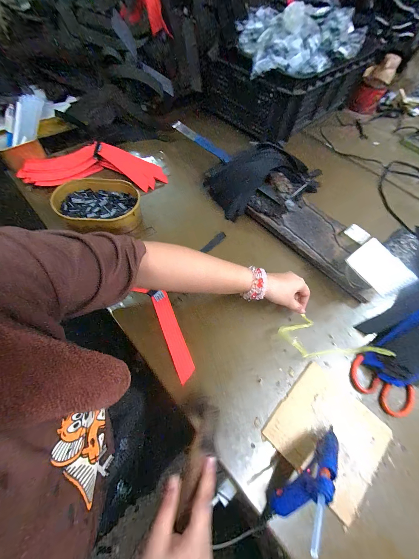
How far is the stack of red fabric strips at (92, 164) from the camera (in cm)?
62.3
